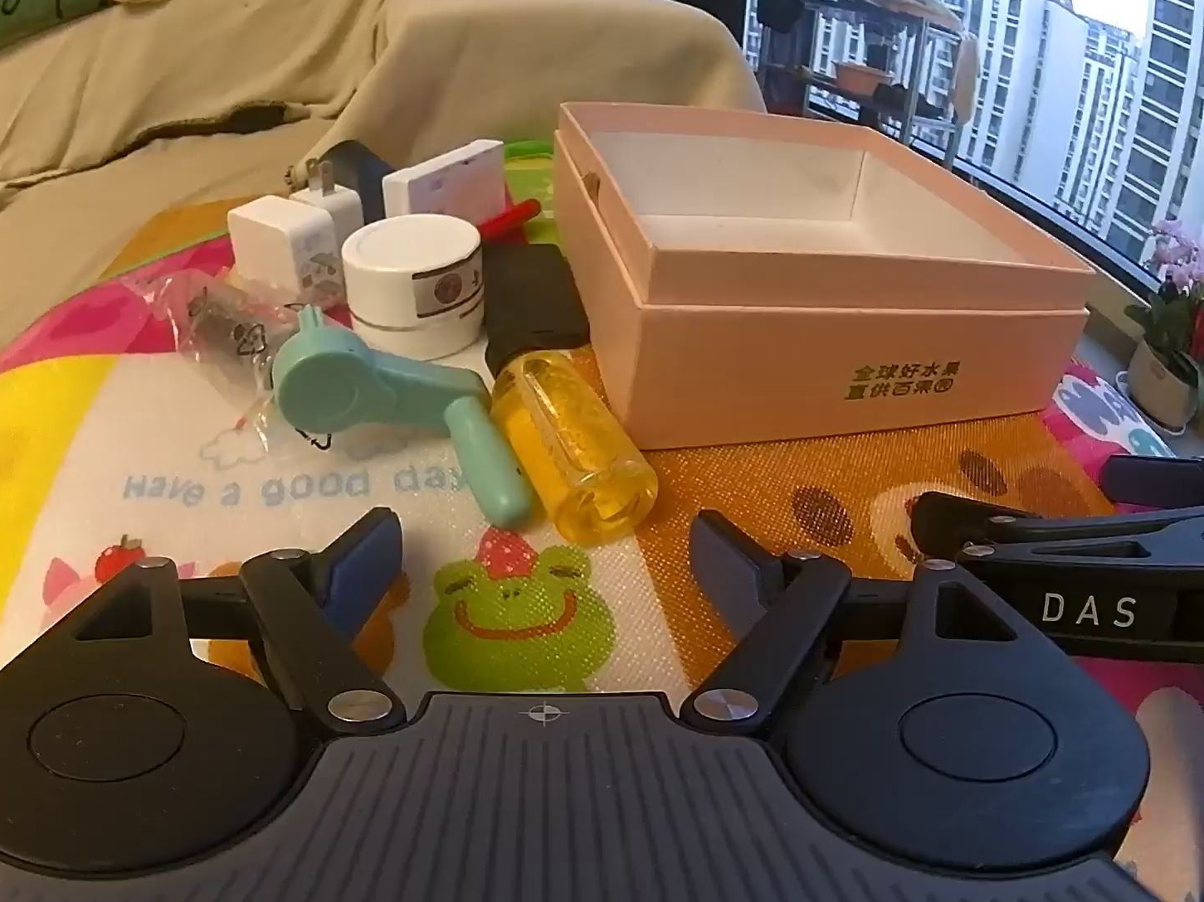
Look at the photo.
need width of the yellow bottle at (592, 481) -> I'd say 2.8 cm.
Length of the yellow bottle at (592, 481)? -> That's around 6.1 cm.
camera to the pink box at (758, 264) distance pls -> Its depth is about 16.4 cm.
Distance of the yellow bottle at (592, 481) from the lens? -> It's roughly 15.1 cm from the lens.
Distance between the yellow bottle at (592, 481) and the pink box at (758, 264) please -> Around 7.6 cm, point to point.
